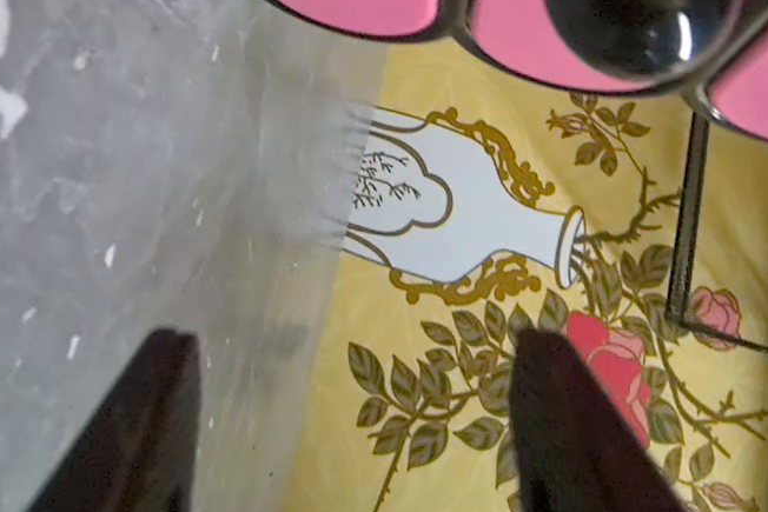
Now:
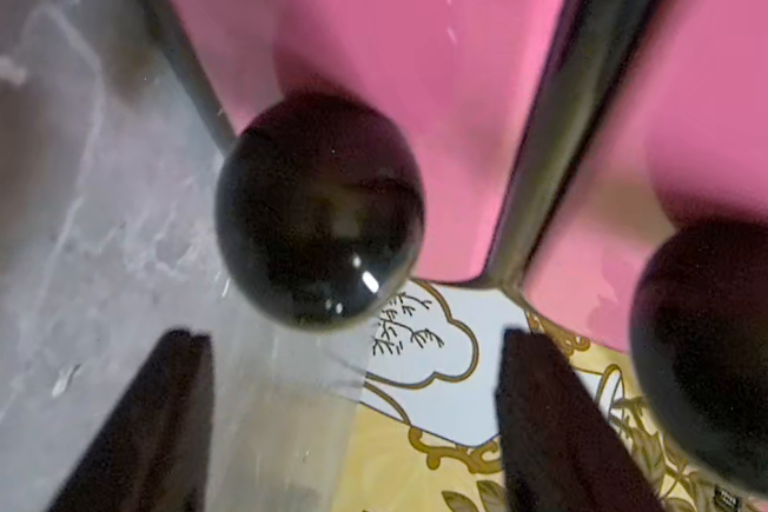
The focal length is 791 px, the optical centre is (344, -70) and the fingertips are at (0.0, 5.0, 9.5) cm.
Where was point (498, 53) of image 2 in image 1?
out of view
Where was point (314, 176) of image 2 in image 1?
out of view
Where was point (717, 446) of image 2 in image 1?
[610, 41]
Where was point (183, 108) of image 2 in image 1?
out of view
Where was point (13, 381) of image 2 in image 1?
[44, 34]
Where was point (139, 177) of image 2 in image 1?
out of view
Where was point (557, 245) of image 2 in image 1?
out of view
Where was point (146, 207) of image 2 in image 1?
out of view
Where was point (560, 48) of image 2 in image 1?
out of view
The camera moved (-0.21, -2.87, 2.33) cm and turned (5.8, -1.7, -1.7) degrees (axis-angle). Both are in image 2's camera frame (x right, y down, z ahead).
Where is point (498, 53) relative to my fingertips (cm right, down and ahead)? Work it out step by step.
Match in image 1: out of view, so can't triangulate
Depth by eye: about 8.8 cm
Right of the camera = (x - centre x) * depth / focal length = (498 - 344) * 8.8 / 791 = 1.7 cm
Down from the camera = (y - centre y) * depth / focal length = (53 - (-70)) * 8.8 / 791 = 1.4 cm
Offset = (right, down, depth) - fingertips = (1.7, 1.4, 8.8) - (0.0, 5.0, 9.5) = (1.7, -3.6, -0.7) cm
Between the fingers? no
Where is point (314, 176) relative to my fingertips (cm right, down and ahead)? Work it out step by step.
Match in image 1: out of view, so can't triangulate
Depth by eye: about 10.5 cm
Right of the camera: about -0.4 cm
Down from the camera: about 3.1 cm
Offset = (right, down, depth) - fingertips = (-0.4, 3.1, 10.5) - (0.0, 5.0, 9.5) = (-0.4, -1.9, 1.0) cm
Between the fingers? no
